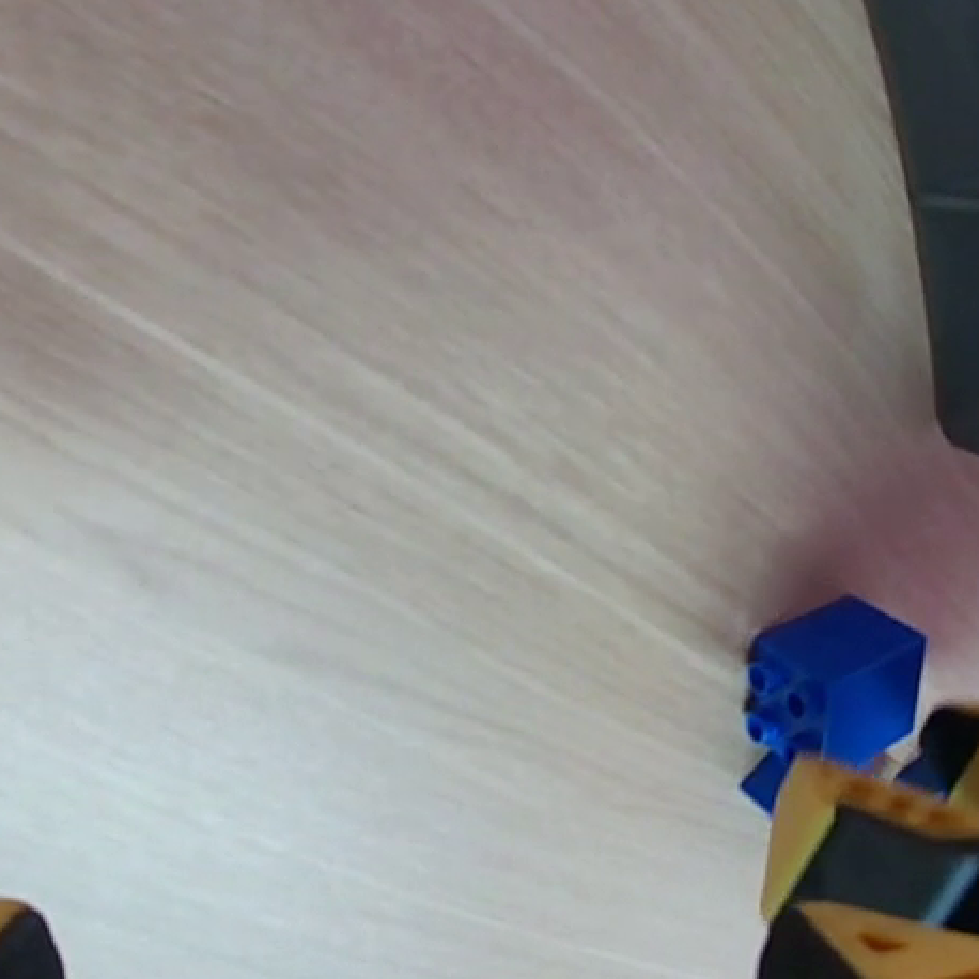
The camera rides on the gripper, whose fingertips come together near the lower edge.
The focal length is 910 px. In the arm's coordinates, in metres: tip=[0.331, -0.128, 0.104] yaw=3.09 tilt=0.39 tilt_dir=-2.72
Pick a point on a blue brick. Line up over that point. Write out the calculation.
Blue brick: at (832, 674)
Spot straight below the gripper: (244, 628)
Gap right in the image ≈ 0.135 m
Gap up in the image ≈ -0.023 m
Image right, in the arm's axes = (cos(yaw), sin(yaw)) = (cos(3.09), sin(3.09)) = (-0.999, 0.052)
Image up, in the arm's axes = (-sin(yaw), cos(yaw)) = (-0.052, -0.999)
Move = gap right × image right + gap up × image up = 0.135 × (-0.999, 0.052) + (-0.023) × (-0.052, -0.999) = (-0.134, 0.030) m
New position = tip + move = (0.331, -0.128) + (-0.134, 0.030) = (0.197, -0.098) m
Length of the move = √((-0.134)² + 0.030²) = 0.137 m
Lined up already (within 0.02 m)? 0.137 ≥ 0.02, so no
